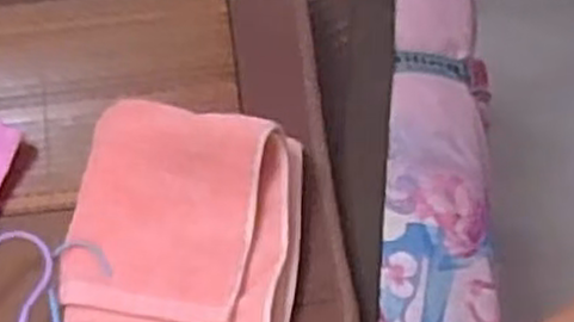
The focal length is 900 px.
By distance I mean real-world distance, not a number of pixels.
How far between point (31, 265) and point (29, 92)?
160 mm

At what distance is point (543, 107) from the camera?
1.572 m

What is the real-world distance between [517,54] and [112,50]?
1.029 metres

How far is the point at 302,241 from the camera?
2.237 feet

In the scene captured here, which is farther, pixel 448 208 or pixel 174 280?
pixel 448 208

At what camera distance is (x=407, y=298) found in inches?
28.60

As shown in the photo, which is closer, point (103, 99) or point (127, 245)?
point (127, 245)

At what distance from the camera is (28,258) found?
2.316ft

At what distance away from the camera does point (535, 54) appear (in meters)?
1.651

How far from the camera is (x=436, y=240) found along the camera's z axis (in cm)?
76.7

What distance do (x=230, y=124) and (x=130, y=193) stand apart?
0.094 m

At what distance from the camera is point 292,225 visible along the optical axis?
0.678m

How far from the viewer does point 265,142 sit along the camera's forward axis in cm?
67.2

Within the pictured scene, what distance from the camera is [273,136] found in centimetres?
67.7

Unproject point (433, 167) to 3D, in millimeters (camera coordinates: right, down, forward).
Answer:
(129, 6, 810)

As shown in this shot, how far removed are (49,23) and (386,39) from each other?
1.007 feet

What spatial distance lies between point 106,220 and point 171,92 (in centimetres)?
15.0

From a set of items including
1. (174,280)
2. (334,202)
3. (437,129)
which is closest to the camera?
(174,280)

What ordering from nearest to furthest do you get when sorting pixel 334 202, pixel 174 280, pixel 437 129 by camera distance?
pixel 174 280 → pixel 334 202 → pixel 437 129

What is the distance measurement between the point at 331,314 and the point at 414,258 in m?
0.116

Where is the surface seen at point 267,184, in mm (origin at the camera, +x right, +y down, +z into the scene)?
(-14, 17, 674)

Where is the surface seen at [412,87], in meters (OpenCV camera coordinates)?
(0.116, -0.068, 0.851)

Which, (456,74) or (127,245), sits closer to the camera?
(127,245)
